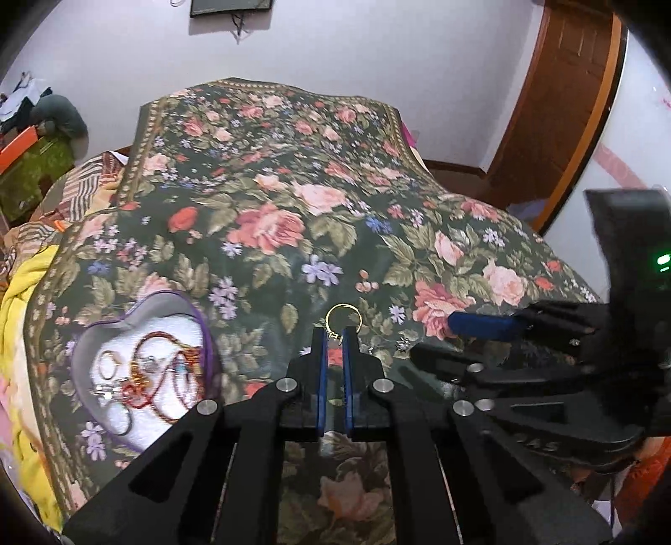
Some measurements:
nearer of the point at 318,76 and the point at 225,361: point at 225,361
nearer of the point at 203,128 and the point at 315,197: point at 315,197
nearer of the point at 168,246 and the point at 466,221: point at 168,246
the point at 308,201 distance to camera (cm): 23.8
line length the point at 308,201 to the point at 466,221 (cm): 17.3
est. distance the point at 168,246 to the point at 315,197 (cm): 14.3
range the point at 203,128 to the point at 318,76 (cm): 101.3
